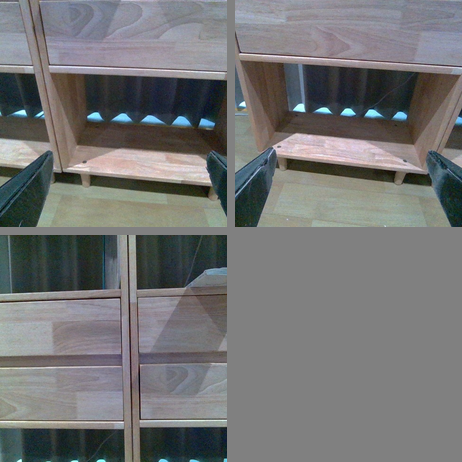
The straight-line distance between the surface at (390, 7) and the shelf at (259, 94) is 463 mm.
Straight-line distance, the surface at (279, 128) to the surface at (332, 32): 513 mm.
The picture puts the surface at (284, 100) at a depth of 837 mm.
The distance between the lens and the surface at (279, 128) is 796 mm.
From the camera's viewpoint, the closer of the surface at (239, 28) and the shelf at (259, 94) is the surface at (239, 28).
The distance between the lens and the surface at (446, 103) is 529 mm.
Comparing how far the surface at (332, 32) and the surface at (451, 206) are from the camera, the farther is the surface at (332, 32).
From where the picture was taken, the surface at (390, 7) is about 400 mm away.
